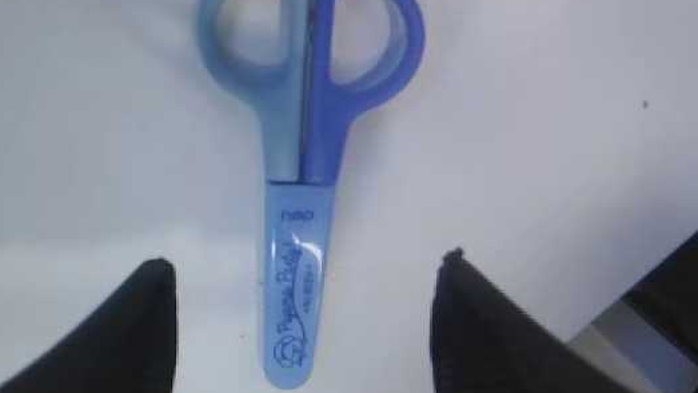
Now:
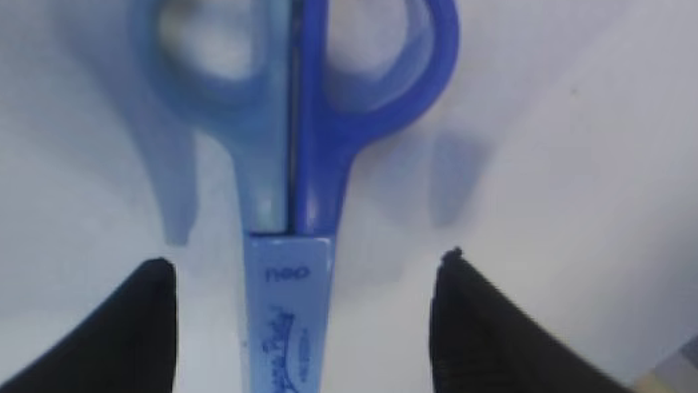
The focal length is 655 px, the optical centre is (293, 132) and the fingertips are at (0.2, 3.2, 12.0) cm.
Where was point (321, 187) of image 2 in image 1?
[325, 147]
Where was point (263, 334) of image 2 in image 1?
[277, 267]
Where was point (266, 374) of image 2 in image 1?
[277, 303]
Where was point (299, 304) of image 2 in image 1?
[306, 242]
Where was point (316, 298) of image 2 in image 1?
[320, 238]
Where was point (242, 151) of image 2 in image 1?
[267, 117]
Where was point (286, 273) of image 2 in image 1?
[296, 215]
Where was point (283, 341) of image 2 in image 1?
[292, 274]
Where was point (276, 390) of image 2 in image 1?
[285, 319]
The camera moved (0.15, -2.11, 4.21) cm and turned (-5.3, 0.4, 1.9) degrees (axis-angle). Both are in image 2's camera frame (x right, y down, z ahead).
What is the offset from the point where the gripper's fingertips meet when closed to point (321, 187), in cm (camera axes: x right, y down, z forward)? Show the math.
Same point in image 1: (325, 147)
Lens distortion: small
Without the rotation = (325, 147) rotated by (5.3, -0.4, -1.9) degrees = (320, 85)
Disparity in y = 85 - 187 = -102 px
Pixels from centre = 85 - 132 = -47 px
Depth = (focal length · move down - pixels from centre · move ahead) / disparity = (655 · (-2.11) - (-47) · 4.21) / (-102) = (-1382.05 - (-197.87)) / (-102) = -1184.18 / (-102) = 11.6 cm
Right of the camera = (x - centre x) · depth / focal length = (321 - 293) · 11.6 / 655 = 0.5 cm
Down from the camera = (y - centre y) · depth / focal length = (187 - 132) · 11.6 / 655 = 1.0 cm
Offset = (right, down, depth) - fingertips = (0.5, 1.0, 11.6) - (0.2, 3.2, 12.0) = (0.3, -2.2, -0.4) cm
Between the fingers? no
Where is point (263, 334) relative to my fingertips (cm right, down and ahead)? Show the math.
Same point in image 1: (277, 267)
Lens distortion: small
Without the rotation = (277, 267) rotated by (5.3, -0.4, -1.9) degrees = (276, 205)
Disparity in y = 205 - 334 = -129 px
Pixels from centre = 205 - 132 = 73 px
Depth = (focal length · move down - pixels from centre · move ahead) / disparity = (655 · (-2.11) - 73 · 4.21) / (-129) = (-1382.05 - 307.33) / (-129) = -1689.38 / (-129) = 13.1 cm
Right of the camera = (x - centre x) · depth / focal length = (263 - 293) · 13.1 / 655 = -0.6 cm
Down from the camera = (y - centre y) · depth / focal length = (334 - 132) · 13.1 / 655 = 4.0 cm
Offset = (right, down, depth) - fingertips = (-0.6, 4.0, 13.1) - (0.2, 3.2, 12.0) = (-0.8, 0.8, 1.1) cm
Between the fingers? maybe
